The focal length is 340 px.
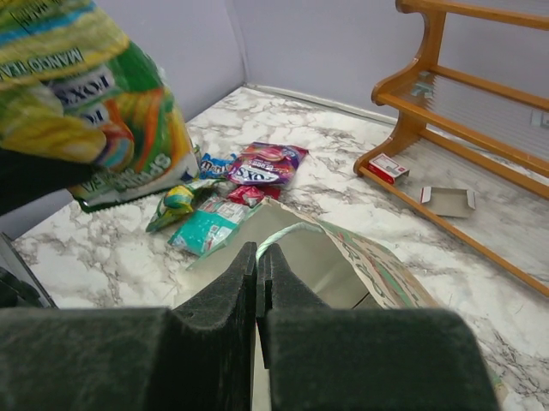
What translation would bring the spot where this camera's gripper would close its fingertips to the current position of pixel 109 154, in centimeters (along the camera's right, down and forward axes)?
(-8.0, -4.6, 2.5)

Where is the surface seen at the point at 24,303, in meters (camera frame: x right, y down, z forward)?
(-0.401, 0.154, 0.531)

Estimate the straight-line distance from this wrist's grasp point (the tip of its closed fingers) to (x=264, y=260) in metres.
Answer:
0.031

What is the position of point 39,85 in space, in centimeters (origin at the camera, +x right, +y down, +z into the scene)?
(-10.1, -5.2, 14.2)

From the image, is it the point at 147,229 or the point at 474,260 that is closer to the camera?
the point at 474,260

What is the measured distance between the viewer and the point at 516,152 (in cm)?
41.1

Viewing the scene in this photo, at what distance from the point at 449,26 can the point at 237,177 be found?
1.529 ft

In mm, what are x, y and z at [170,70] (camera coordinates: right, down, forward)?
(-268, -347, 852)

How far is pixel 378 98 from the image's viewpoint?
547 mm

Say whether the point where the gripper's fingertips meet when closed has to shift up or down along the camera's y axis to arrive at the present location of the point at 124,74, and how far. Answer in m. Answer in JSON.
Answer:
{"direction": "up", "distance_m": 0.079}

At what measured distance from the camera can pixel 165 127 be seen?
180 mm

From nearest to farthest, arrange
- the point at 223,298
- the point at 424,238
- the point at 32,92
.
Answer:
1. the point at 223,298
2. the point at 32,92
3. the point at 424,238

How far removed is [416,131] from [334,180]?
19.8 centimetres

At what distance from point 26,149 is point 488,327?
0.508 metres

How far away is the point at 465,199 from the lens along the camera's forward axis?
55.3 centimetres

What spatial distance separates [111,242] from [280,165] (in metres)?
0.362

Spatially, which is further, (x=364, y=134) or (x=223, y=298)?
(x=364, y=134)

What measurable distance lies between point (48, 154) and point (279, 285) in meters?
0.148

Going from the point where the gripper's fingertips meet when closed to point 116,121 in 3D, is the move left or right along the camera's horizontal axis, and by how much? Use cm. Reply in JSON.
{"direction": "left", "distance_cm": 7.1}

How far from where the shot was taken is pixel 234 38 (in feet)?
3.123

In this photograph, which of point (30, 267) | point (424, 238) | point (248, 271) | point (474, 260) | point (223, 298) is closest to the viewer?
point (223, 298)

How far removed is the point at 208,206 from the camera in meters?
0.608

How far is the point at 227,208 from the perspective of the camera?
600 mm

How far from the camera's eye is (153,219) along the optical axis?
0.615 metres

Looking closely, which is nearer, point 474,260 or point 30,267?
point 474,260

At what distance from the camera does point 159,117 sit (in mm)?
175

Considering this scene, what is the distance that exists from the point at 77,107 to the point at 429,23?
55.7 centimetres
